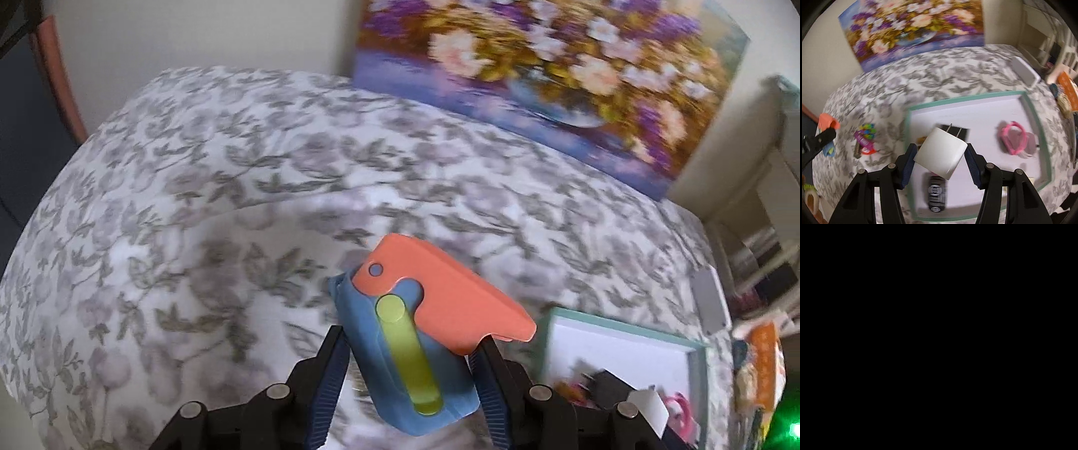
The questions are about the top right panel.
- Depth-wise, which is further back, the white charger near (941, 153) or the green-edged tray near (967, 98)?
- the green-edged tray
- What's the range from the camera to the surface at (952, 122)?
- ~21.6cm
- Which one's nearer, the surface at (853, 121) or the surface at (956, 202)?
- the surface at (956, 202)
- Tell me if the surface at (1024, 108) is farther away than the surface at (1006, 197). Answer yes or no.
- yes
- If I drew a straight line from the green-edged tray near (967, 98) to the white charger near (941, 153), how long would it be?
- ~14.6cm
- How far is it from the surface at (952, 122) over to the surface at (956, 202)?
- ~16.0cm
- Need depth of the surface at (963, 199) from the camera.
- ~14.6cm
